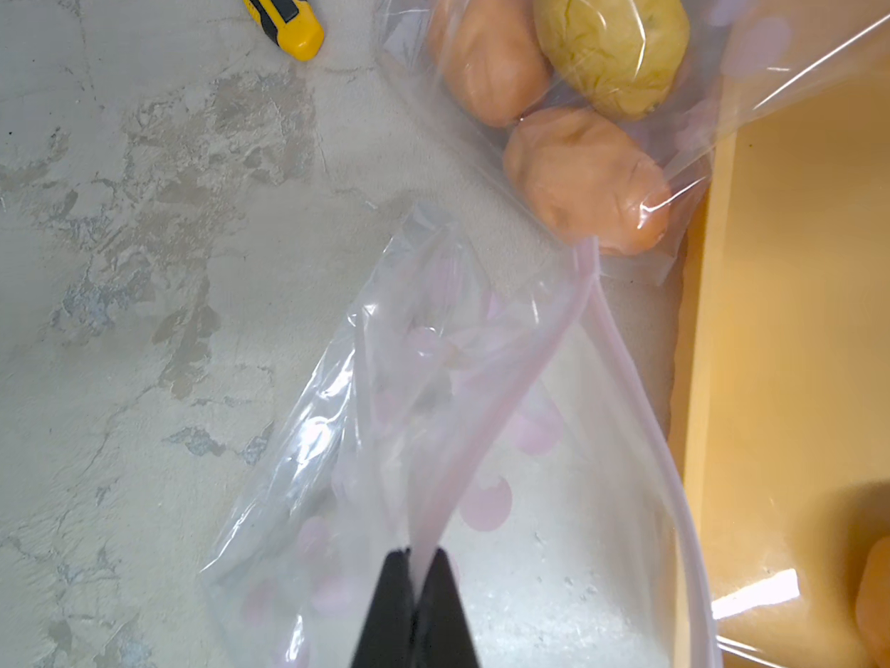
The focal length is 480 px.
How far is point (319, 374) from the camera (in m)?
0.298
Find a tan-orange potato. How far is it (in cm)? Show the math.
Position in the image: (592, 184)
Edges: (525, 118), (652, 245)
Size in pixels = √((652 − 525)² + (245 − 118)²) = 180 px
Actual size ≈ 9.0 cm
Depth = focal length × actual size / size in pixels = 480 × 9.0 / 180 = 24.0 cm
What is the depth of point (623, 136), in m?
0.232
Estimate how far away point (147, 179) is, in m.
0.336
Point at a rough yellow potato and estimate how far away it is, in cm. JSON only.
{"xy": [611, 18], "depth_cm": 21.2}
